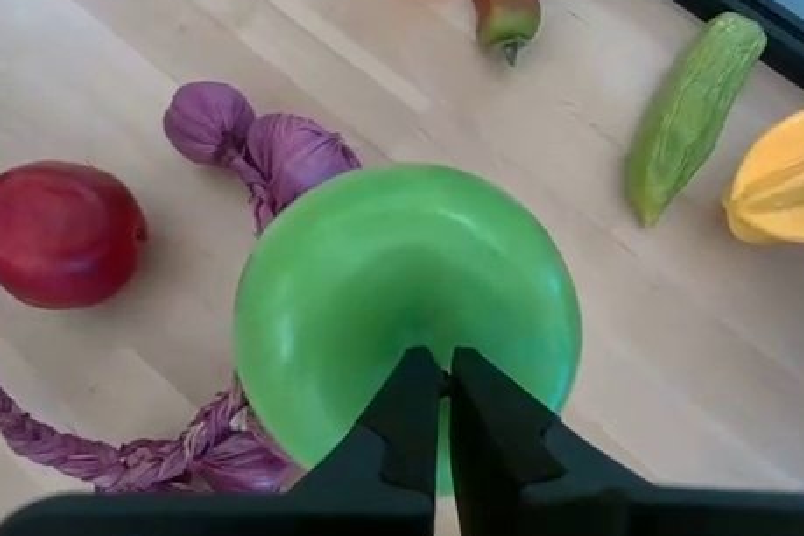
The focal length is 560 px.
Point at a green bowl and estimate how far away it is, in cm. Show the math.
Location: (407, 261)
Opposite edges: (236, 341), (563, 266)
Span in pixels = √((563 − 236)² + (341 − 266)²) = 335 px
Real span ≈ 7.1 cm
Depth = focal length × real span / span in pixels = 560 × 7.1 / 335 = 11.9 cm
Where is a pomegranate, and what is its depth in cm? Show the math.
Location: (56, 230)
Opposite edges: (1, 174), (118, 290)
Span in pixels = √((118 − 1)² + (290 − 174)²) = 165 px
Real span ≈ 8.0 cm
Depth = focal length × real span / span in pixels = 560 × 8.0 / 165 = 27.2 cm
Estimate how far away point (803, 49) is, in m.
0.328
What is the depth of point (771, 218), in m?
0.284
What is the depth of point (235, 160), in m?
0.305
